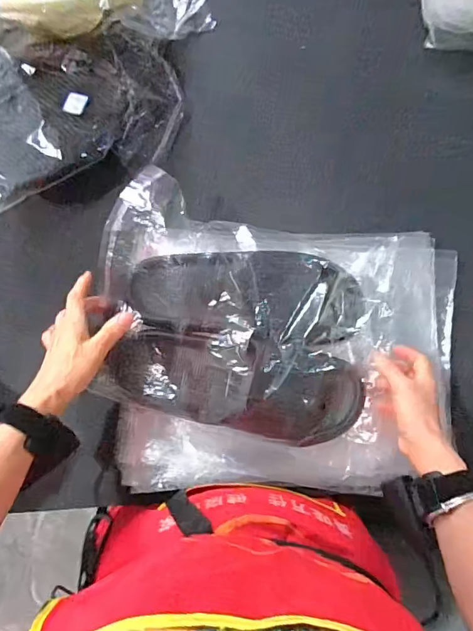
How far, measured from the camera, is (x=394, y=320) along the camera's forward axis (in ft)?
1.780

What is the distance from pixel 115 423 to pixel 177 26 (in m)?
0.544

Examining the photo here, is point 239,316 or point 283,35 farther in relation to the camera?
point 283,35

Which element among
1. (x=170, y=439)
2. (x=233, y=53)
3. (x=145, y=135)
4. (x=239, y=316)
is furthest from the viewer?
(x=233, y=53)

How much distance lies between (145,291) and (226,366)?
0.393 feet

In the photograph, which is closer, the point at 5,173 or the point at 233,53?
the point at 5,173

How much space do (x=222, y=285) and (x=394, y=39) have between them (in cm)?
49.6

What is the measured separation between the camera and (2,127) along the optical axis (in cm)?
48.3

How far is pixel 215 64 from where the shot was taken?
602 millimetres

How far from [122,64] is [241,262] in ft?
0.953

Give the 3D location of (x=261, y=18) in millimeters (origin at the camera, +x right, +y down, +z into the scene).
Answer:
(37, -438, 623)

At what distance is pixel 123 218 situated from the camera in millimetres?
442

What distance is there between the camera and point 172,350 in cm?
46.8

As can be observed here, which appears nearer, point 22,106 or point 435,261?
point 22,106

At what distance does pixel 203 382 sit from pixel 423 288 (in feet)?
1.000

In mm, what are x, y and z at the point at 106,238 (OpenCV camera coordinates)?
(-139, -82, 451)

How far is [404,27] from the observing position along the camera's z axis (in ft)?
2.072

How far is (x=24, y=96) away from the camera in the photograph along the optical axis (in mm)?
488

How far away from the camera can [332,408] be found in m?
0.496

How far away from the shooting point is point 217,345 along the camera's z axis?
1.504 ft

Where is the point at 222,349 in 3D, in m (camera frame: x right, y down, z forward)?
(-0.015, 0.036, 0.459)

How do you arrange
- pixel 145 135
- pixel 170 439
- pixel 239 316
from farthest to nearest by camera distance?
1. pixel 145 135
2. pixel 170 439
3. pixel 239 316

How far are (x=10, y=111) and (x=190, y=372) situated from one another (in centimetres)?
36.2
